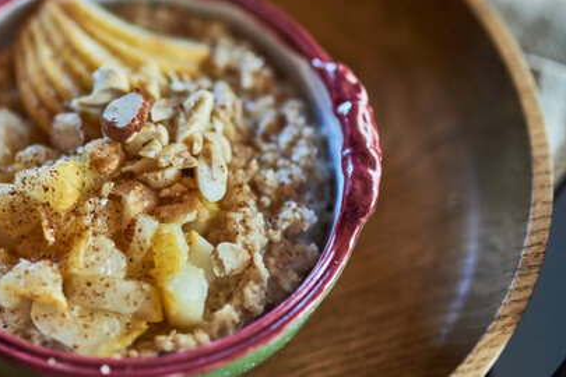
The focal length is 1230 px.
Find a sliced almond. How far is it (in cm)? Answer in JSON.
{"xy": [211, 173], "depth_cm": 33.8}
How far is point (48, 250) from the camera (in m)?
0.332
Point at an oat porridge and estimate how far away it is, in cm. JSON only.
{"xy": [122, 183], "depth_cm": 33.8}
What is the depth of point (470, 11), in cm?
41.1
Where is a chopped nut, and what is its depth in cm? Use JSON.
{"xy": [194, 119], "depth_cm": 34.6}
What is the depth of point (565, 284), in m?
0.361
